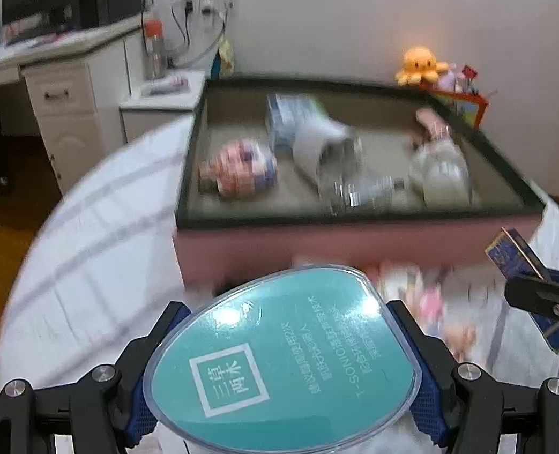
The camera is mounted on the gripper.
Q: What's the range from the camera to the spot at pixel (21, 377)? I need it in cm.
A: About 13.5 cm from the camera.
Q: Can you tell me whether the desk @ (22, 65) or the pink box @ (397, 242) is closer to the camera?
A: The pink box, it seems.
Q: Distance of the teal oval case @ (280, 363) from camera < 20 cm? True or false?
A: True.
Q: How far does the spot at pixel (406, 228) lie from the point of view of this shot? I need it in cm.
A: Roughly 19.1 cm from the viewpoint.
Q: Is the spot at pixel (120, 168) further back in the scene than the spot at pixel (304, 422)? True or false?
A: True.
Q: For my depth test, please say which of the spot at pixel (56, 200) and the spot at pixel (419, 50) is the farther object.
A: That would be the spot at pixel (56, 200).
Q: Give me the range from the camera to the spot at pixel (490, 133). I need it in cm.
A: Estimated at 136.1 cm.
